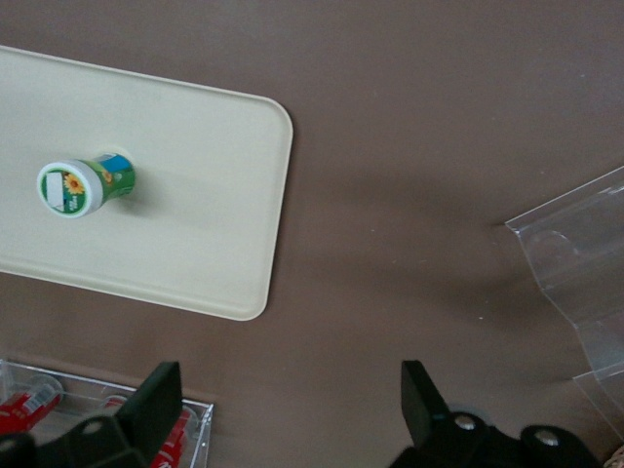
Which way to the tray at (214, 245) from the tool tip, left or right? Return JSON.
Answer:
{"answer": "left"}
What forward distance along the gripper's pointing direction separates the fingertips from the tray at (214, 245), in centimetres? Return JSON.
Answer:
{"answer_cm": 29.7}
